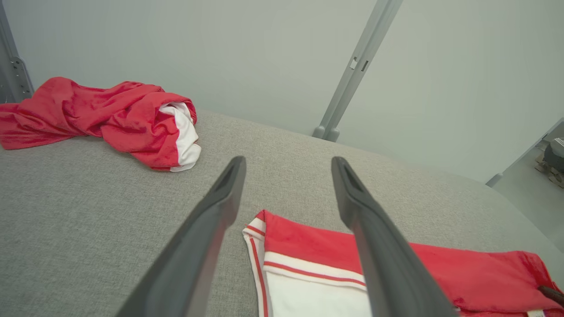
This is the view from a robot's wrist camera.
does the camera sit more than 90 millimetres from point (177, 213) yes
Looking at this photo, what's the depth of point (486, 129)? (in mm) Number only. 829
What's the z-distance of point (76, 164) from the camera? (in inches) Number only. 9.1
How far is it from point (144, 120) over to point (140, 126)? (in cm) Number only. 1.2
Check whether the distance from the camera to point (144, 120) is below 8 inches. no
